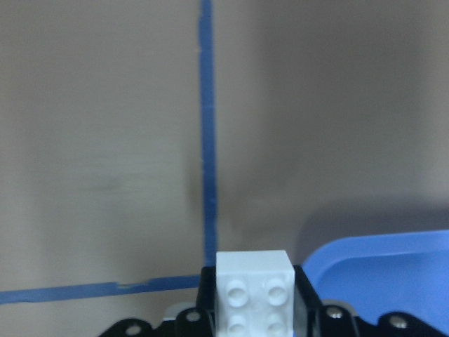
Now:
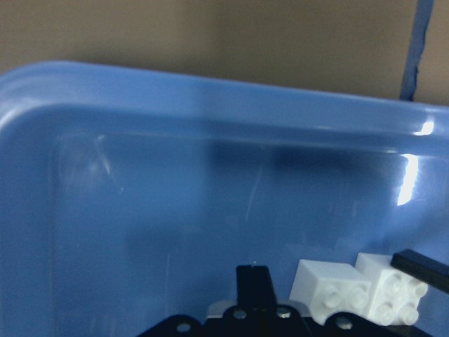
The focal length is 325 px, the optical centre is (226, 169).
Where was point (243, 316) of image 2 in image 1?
on the gripper
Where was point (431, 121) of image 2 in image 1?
out of view
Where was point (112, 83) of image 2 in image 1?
[400, 245]
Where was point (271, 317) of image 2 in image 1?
on the gripper
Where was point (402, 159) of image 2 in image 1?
out of view
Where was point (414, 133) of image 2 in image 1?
out of view
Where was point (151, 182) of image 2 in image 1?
[393, 280]
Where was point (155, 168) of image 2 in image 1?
[395, 272]
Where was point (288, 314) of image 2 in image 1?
on the gripper
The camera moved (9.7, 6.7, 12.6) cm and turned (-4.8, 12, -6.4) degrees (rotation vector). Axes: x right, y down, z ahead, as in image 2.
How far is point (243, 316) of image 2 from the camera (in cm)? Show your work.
Same point in image 1: it moves with the camera, so can't triangulate
Depth by eye ~ 11.2 cm
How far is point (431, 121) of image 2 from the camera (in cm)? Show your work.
Same point in image 1: out of view, so can't triangulate
Depth by eye ~ 13.6 cm
